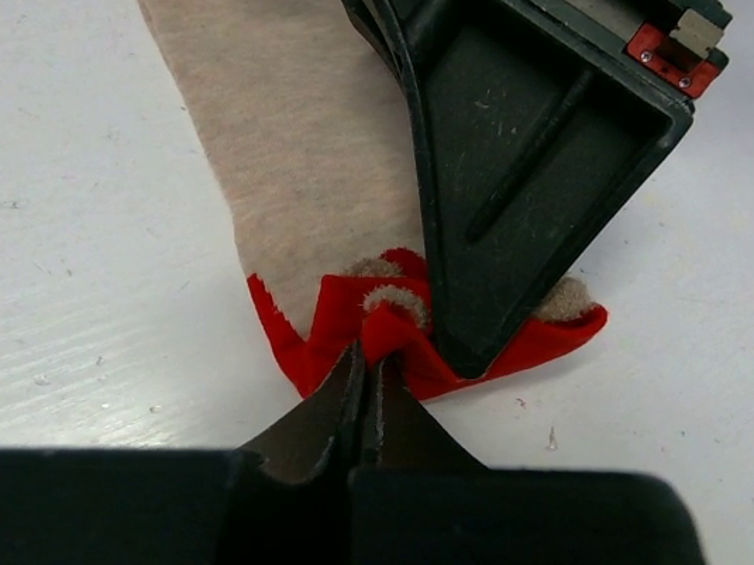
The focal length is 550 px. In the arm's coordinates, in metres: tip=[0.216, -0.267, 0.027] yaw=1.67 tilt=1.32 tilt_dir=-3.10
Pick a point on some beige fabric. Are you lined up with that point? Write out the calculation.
Beige fabric: at (299, 110)
Where the gripper would land if lowered straight down: (373, 359)
Error right in the picture: about -0.027 m
Error up in the picture: about 0.093 m
Picture right, in the arm's axes = (cos(yaw), sin(yaw)) = (cos(1.67), sin(1.67)) = (-0.099, 0.995)
Picture up, in the arm's axes = (-sin(yaw), cos(yaw)) = (-0.995, -0.099)
Move = error right * picture right + error up * picture up = -0.027 * (-0.099, 0.995) + 0.093 * (-0.995, -0.099) = (-0.090, -0.036) m
Goal = tip + move = (0.216, -0.267) + (-0.090, -0.036) = (0.126, -0.303) m
Distance to move = sqrt((-0.090)^2 + (-0.036)^2) = 0.097 m
Lined up (within 0.02 m)? 0.097 >= 0.02, so no
